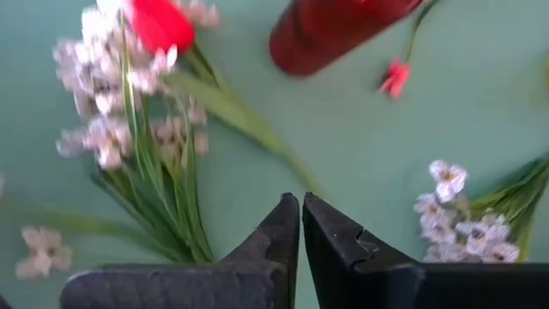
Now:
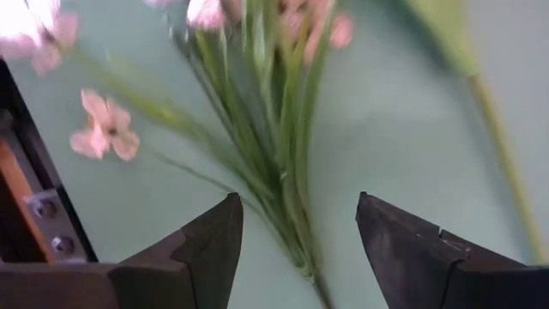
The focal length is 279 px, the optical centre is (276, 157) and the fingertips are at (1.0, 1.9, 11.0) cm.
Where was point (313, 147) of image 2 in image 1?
[204, 216]
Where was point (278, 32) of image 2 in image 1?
[161, 158]
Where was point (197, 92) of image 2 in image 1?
[114, 205]
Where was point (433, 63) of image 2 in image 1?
[260, 150]
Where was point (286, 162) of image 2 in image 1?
[187, 234]
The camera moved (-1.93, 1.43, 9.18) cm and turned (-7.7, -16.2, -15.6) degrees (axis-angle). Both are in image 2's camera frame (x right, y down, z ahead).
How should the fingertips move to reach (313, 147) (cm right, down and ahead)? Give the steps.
In image 1: (204, 216)
Lens distortion: small
Corrected for the turn = (204, 216) rotated by (7.7, 16.2, 15.6) degrees = (277, 167)
Shift in x = 277 - 313 = -36 px
Pixels from centre = 277 - 276 = 1 px
Depth = (focal length * move right - pixels from centre * move ahead) / shift = (279 * (-1.93) - 1 * 9.18) / (-36) = (-538.47 - 9.18) / (-36) = -547.65 / (-36) = 15.2 cm
Right of the camera = (x - centre x) * depth / focal length = (313 - 276) * 15.2 / 279 = 2.0 cm
Down from the camera = (y - centre y) * depth / focal length = (147 - 157) * 15.2 / 279 = -0.5 cm
Offset = (right, down, depth) - fingertips = (2.0, -0.5, 15.2) - (1.0, 1.9, 11.0) = (1.0, -2.4, 4.2) cm
Between the fingers? no
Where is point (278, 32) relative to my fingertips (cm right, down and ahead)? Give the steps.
In image 1: (161, 158)
Lens distortion: small
Corrected for the turn = (161, 158) rotated by (7.7, 16.2, 15.6) degrees = (253, 103)
Shift in y = 103 - 32 = 71 px
Pixels from centre = 103 - 157 = -54 px
Depth = (focal length * move down - pixels from centre * move ahead) / shift = (279 * 1.43 - (-54) * 9.18) / 71 = (398.97 - (-495.72)) / 71 = 894.69 / 71 = 12.6 cm
Right of the camera = (x - centre x) * depth / focal length = (278 - 276) * 12.6 / 279 = 0.1 cm
Down from the camera = (y - centre y) * depth / focal length = (32 - 157) * 12.6 / 279 = -5.6 cm
Offset = (right, down, depth) - fingertips = (0.1, -5.6, 12.6) - (1.0, 1.9, 11.0) = (-0.9, -7.5, 1.6) cm
Between the fingers? no
